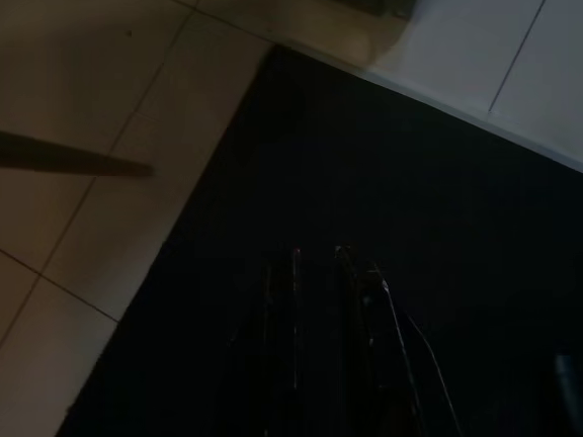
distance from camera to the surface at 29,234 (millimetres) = 816
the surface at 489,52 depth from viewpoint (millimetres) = 746
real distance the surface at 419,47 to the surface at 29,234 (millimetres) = 856
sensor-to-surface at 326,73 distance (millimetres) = 798
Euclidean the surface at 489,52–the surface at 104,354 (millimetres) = 912
